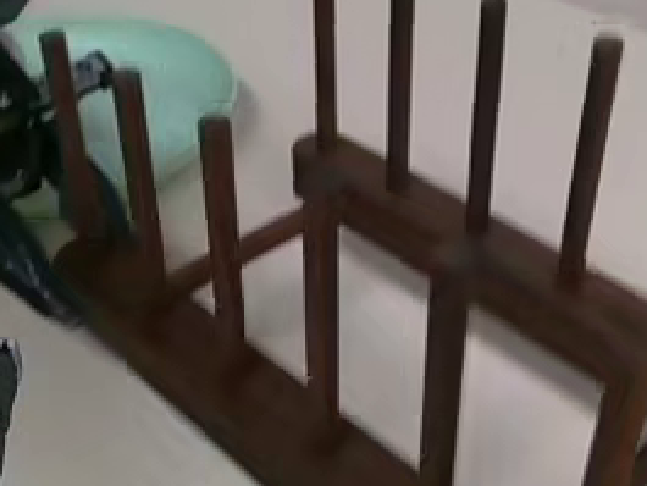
Query: How do the point at (321, 301) and the point at (487, 333) compare, which is closer to the camera?
Result: The point at (321, 301).
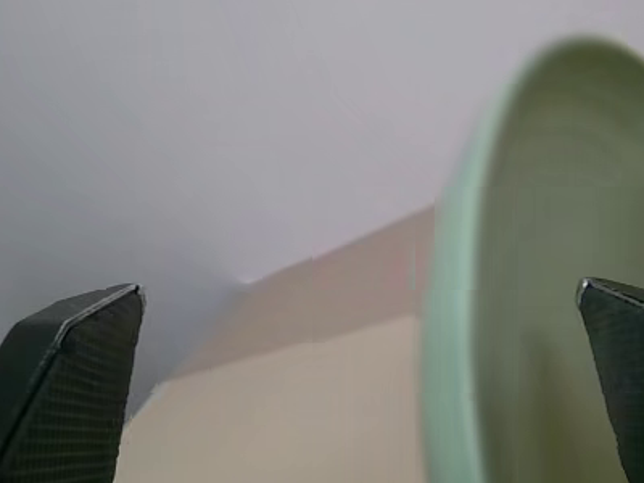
Query: How do the point at (45, 458) and the point at (631, 153) compare, which is closer to the camera?
Result: The point at (45, 458).
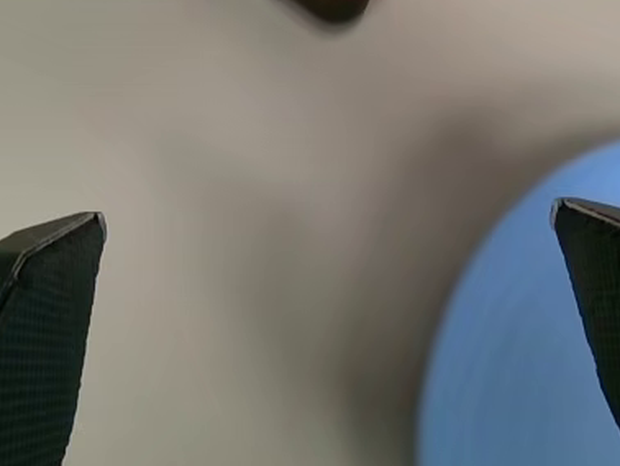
Query: How do the point at (20, 347) and the point at (497, 153) compare, which is closer to the camera?
Result: The point at (20, 347).
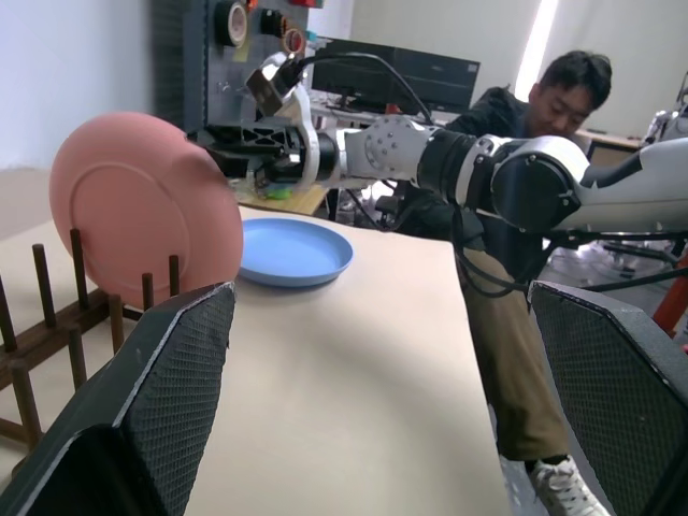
Query: How do the point at (81, 228) and the point at (332, 334) compare, which is closer to the camera?
Result: The point at (81, 228).
